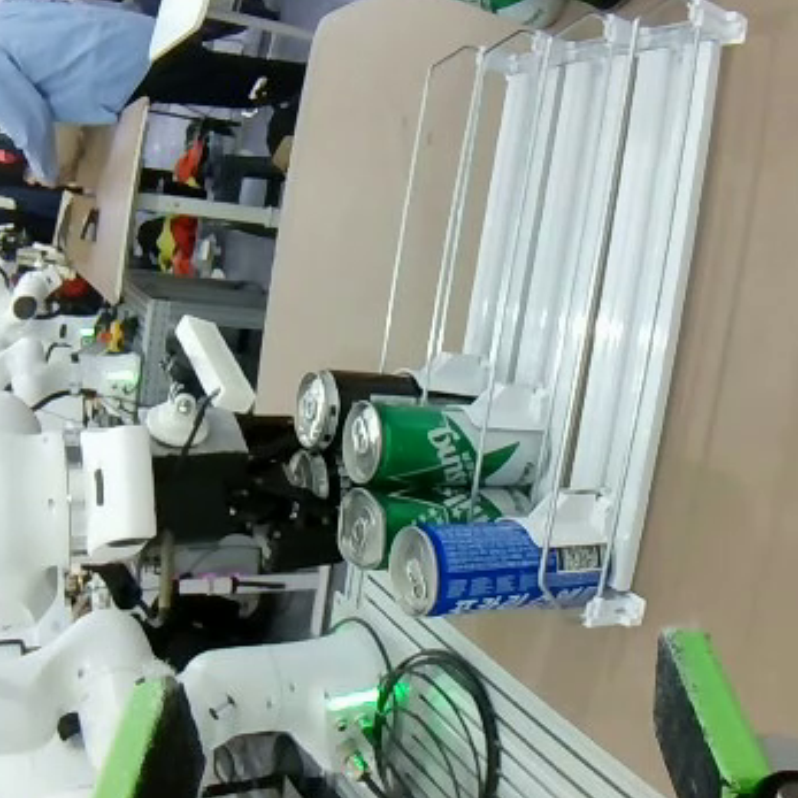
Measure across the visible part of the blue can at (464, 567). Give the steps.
Physical size ≈ 13.0 cm
Endpoints: (389, 570), (601, 564)
Apparent size = √((601 - 389)² + (570 - 564)²) = 212 px
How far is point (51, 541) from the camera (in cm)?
45.9
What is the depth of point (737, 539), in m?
0.454
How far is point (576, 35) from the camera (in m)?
0.573
